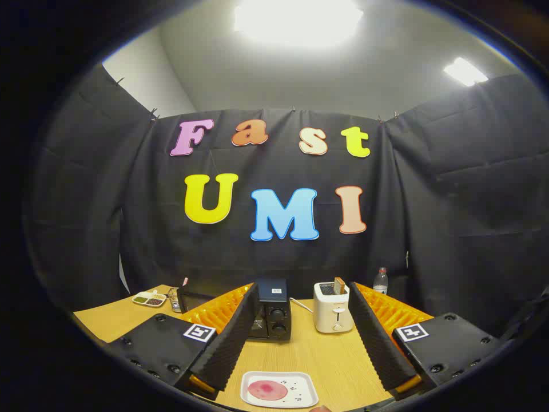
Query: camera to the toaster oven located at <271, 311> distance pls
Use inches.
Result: 16.0 in
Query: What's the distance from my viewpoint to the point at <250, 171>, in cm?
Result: 99.8 cm
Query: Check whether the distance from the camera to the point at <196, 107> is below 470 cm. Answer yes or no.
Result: yes
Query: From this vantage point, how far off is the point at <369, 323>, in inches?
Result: 3.0 in
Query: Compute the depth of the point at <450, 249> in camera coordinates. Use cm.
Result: 49.4 cm
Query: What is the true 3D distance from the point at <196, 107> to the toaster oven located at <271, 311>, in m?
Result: 2.698 m
